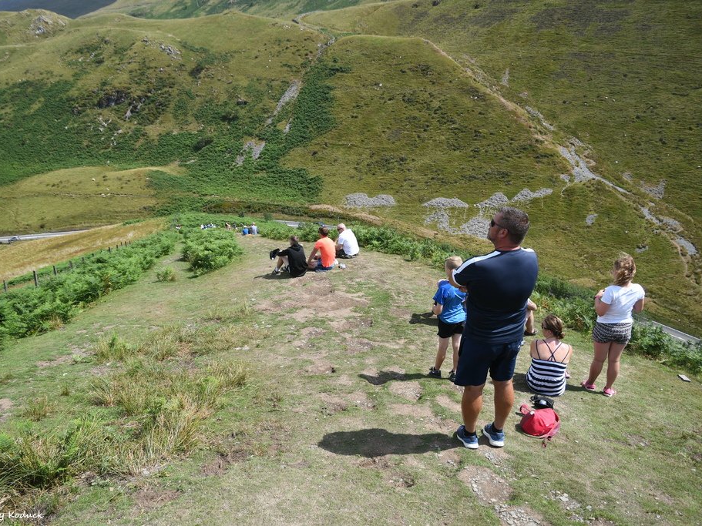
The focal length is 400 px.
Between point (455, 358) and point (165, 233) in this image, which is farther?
point (165, 233)

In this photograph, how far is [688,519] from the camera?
180 inches

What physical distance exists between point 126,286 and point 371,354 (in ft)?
39.7

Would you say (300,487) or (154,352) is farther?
(154,352)

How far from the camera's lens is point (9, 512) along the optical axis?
4172mm

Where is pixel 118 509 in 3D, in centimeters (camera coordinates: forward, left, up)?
(434, 250, -265)

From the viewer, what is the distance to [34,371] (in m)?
8.41

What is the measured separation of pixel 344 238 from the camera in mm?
16754

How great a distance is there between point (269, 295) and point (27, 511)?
29.2 ft

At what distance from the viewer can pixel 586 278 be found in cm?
5073

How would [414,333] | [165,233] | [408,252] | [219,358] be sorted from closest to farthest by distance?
1. [219,358]
2. [414,333]
3. [408,252]
4. [165,233]

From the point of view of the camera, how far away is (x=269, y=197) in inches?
3110

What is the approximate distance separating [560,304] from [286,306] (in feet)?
33.2

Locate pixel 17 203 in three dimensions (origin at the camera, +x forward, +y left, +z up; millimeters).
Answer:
(79991, 65999, 11733)

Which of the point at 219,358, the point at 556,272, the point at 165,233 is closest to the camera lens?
the point at 219,358

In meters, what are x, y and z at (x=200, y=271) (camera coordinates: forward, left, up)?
(17.09, 6.38, -0.36)

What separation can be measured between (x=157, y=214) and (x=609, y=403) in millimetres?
76917

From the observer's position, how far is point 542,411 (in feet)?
20.2

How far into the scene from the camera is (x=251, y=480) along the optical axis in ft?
15.8

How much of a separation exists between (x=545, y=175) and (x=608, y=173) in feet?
41.5

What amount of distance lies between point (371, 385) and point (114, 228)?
52714mm

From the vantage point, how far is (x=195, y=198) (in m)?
77.5
